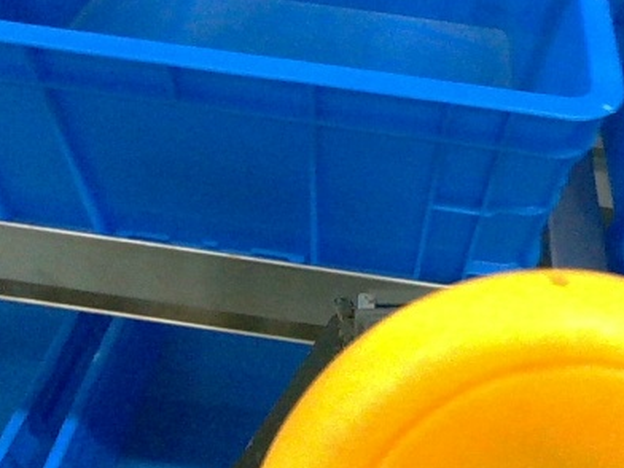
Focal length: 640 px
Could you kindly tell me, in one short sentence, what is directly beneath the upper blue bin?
A grey metal rail is directly beneath the upper blue bin.

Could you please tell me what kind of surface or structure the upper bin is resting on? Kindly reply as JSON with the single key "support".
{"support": "metal shelf or rack"}

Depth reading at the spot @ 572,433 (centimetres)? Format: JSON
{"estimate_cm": 6.7}

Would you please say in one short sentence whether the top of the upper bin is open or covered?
The top of the upper bin is open.

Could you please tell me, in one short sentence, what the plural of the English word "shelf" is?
The plural of "shelf" is "shelves".

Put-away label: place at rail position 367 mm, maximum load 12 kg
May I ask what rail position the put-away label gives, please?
367 mm

